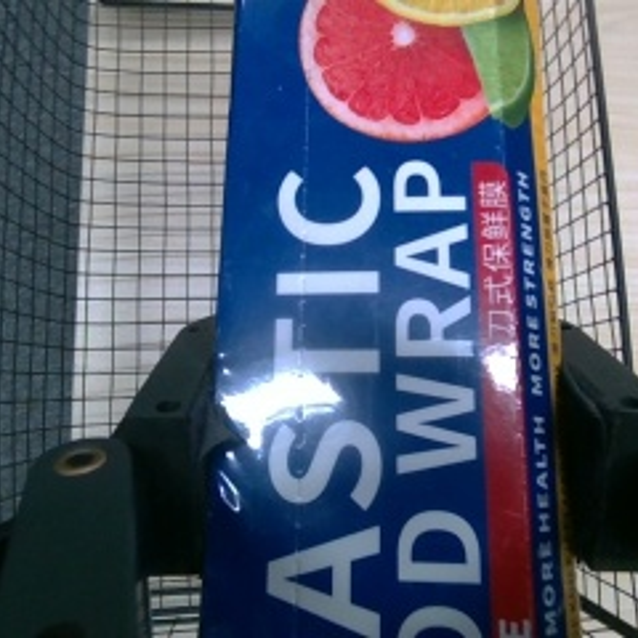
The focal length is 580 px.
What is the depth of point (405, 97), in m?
0.088
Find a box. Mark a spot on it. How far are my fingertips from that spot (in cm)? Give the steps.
Where the fingertips would meet: at (371, 352), depth ≈ 11.2 cm
Box: at (381, 346), depth ≈ 8.0 cm
Forward = object depth − fingertip depth = 8.0 − 11.2 = -3.2 cm
Right of the fingertips ≈ -0.2 cm
Down from the fingertips ≈ -0.3 cm
Total distance = √(forward² + right² + down²) = √((-3.2)² + (-0.2)² + (-0.3)²) = 3.2 cm
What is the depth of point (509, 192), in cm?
8.3
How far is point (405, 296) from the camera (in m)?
0.081
